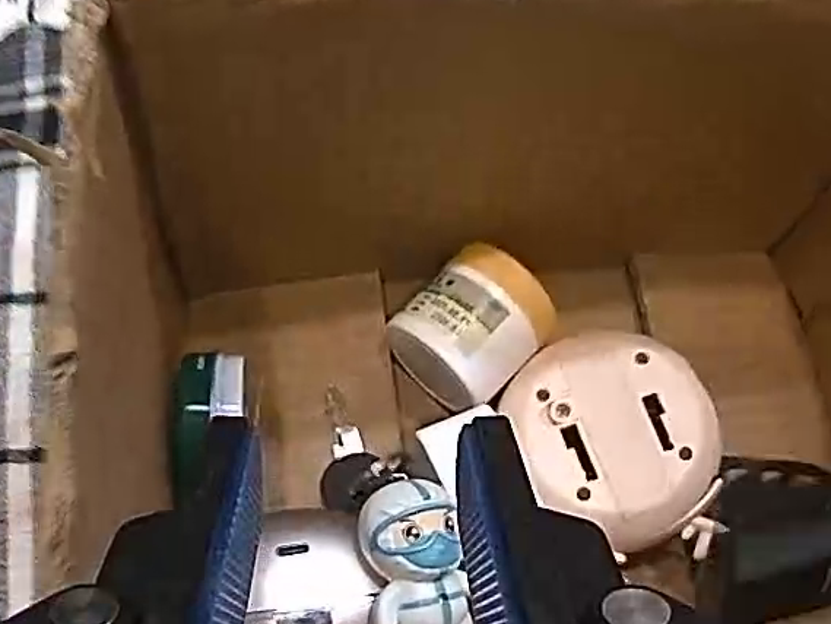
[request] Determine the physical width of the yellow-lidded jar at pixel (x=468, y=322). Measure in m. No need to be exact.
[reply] The yellow-lidded jar at pixel (x=468, y=322): about 0.05 metres.
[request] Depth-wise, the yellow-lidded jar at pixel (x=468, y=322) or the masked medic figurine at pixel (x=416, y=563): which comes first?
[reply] The masked medic figurine is nearer.
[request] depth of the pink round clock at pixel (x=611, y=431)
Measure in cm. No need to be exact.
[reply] The pink round clock at pixel (x=611, y=431) sits about 25 centimetres away.
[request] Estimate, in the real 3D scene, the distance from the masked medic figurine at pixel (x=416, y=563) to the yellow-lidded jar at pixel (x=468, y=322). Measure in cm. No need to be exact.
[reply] About 8 centimetres, straight-line.
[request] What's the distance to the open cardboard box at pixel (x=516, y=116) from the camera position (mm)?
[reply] 232 millimetres from the camera.
